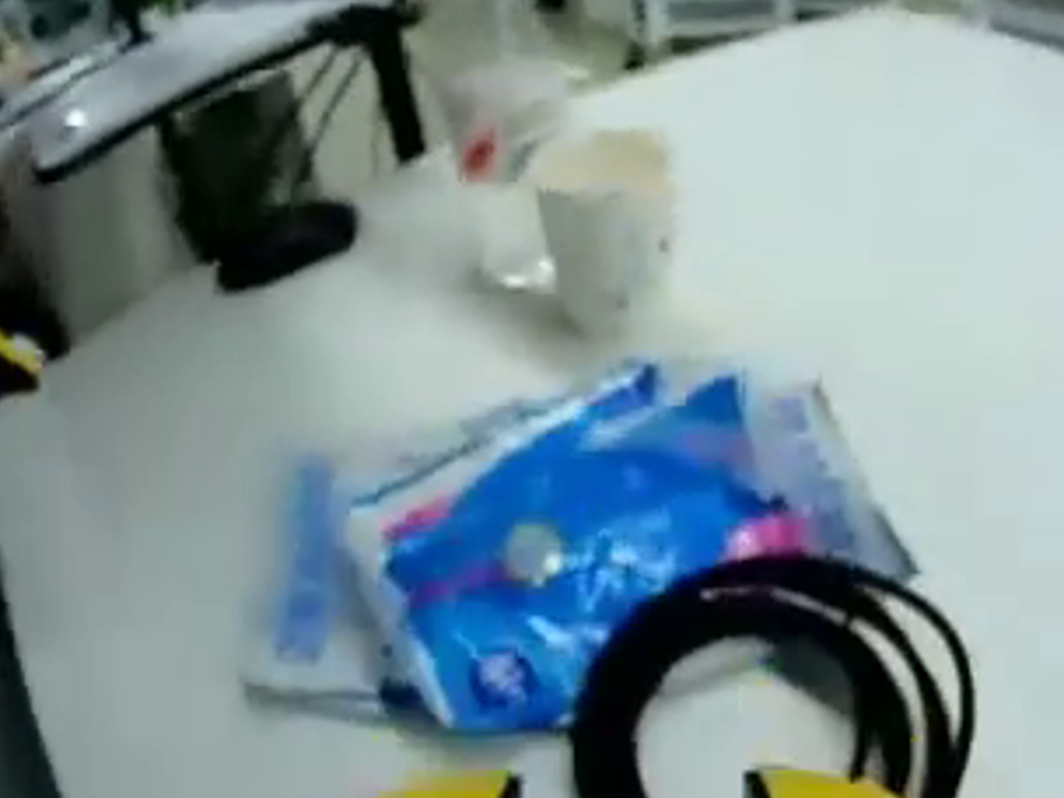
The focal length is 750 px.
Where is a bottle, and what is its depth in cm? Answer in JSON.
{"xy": [509, 92], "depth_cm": 31.1}
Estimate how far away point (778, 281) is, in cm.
36.9
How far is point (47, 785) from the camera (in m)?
0.192
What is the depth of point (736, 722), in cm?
20.2
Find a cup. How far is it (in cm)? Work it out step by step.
Location: (600, 183)
Endpoints: (548, 244), (671, 218)
Size in the image = √((671 − 548)² + (244 − 218)²) = 126 px
True size ≈ 5.3 cm
Depth = focal length × true size / size in the image = 750 × 5.3 / 126 = 31.5 cm
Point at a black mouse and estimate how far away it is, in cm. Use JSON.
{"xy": [313, 232], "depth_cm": 42.8}
